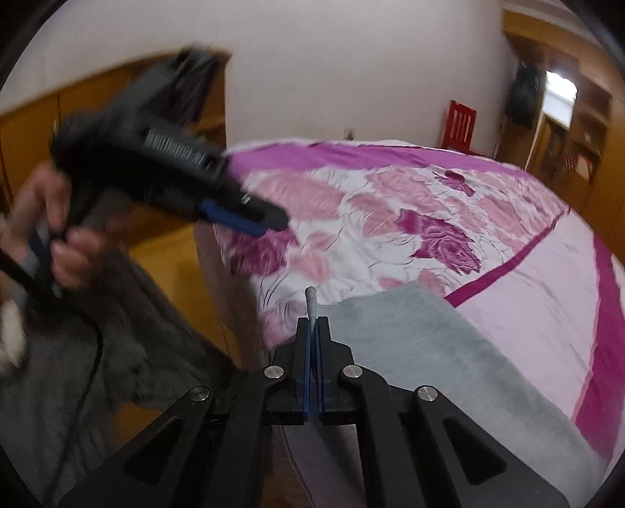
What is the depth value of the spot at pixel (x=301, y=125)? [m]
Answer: 1.352 m
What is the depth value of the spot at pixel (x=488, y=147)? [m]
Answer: 2.189 m
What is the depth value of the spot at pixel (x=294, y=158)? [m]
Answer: 0.412 m
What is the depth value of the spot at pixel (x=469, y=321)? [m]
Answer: 0.182 m
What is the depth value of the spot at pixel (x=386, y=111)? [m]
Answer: 1.479 m
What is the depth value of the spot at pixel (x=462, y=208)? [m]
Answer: 0.352 m
